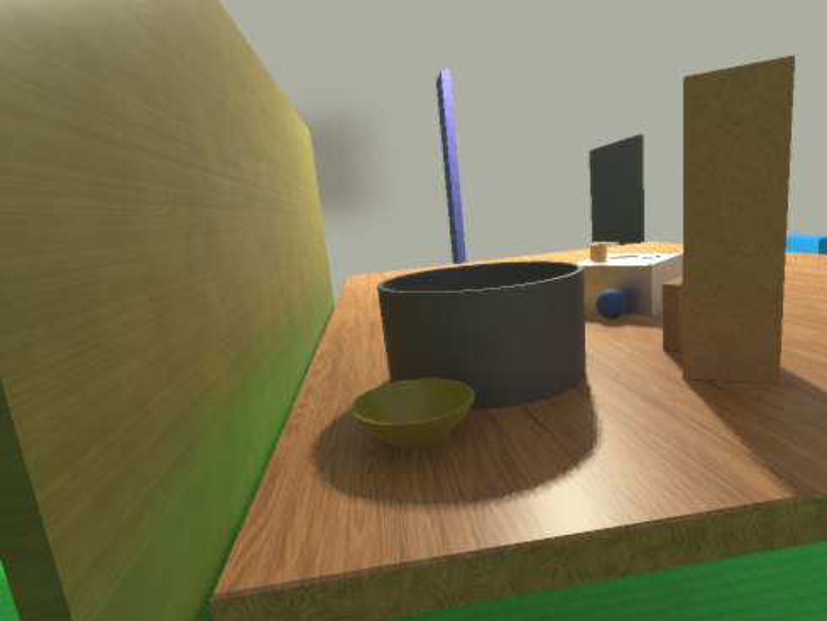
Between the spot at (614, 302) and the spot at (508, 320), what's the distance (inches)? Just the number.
12.3
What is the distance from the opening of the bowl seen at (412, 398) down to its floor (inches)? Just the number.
1.1
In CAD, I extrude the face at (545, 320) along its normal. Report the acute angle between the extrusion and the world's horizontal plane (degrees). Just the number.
1
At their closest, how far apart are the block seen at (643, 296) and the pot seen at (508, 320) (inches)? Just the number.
7.5
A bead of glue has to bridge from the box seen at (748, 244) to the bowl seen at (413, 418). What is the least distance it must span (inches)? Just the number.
7.6
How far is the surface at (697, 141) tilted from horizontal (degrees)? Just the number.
90
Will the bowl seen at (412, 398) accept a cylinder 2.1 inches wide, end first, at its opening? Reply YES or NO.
YES
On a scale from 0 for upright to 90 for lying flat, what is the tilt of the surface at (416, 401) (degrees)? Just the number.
41
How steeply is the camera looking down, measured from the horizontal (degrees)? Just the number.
10
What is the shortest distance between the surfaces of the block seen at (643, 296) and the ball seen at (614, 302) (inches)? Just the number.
0.4
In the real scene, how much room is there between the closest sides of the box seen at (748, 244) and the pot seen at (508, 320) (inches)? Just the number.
3.2
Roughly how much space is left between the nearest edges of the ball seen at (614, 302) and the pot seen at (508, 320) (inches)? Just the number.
5.6
